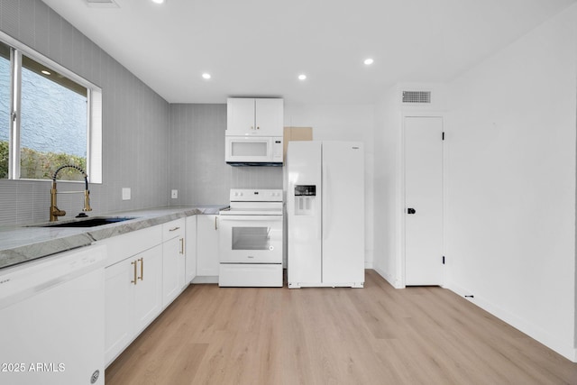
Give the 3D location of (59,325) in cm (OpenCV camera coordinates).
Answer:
(-86, 50, 90)

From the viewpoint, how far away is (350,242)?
2.76m

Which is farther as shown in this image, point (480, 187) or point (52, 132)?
point (480, 187)

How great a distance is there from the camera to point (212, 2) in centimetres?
160

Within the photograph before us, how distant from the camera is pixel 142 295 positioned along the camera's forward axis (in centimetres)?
172

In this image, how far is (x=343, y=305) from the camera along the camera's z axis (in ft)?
7.77

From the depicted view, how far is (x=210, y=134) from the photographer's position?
3.45 meters

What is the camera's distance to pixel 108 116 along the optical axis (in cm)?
224

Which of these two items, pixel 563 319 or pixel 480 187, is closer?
pixel 563 319

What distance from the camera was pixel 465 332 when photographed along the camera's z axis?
1.92m

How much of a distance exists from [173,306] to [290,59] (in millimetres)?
2617

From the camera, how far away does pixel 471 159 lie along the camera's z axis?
247cm

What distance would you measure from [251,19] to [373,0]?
2.77ft

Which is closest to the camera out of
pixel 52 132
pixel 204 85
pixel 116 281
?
pixel 116 281

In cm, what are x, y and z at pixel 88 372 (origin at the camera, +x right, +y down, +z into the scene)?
(-87, 79, 105)

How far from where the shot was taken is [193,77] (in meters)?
2.65

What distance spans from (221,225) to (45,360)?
1.90 metres

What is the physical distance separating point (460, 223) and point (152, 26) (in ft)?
11.2

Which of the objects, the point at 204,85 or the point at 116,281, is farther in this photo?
the point at 204,85

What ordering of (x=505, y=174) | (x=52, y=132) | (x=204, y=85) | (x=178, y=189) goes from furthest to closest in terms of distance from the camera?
(x=178, y=189)
(x=204, y=85)
(x=505, y=174)
(x=52, y=132)

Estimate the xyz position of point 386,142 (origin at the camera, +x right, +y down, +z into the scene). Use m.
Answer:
(1.25, -0.63, 3.07)

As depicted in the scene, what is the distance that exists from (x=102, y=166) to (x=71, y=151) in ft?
0.83

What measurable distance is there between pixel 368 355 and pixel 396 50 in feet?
8.12
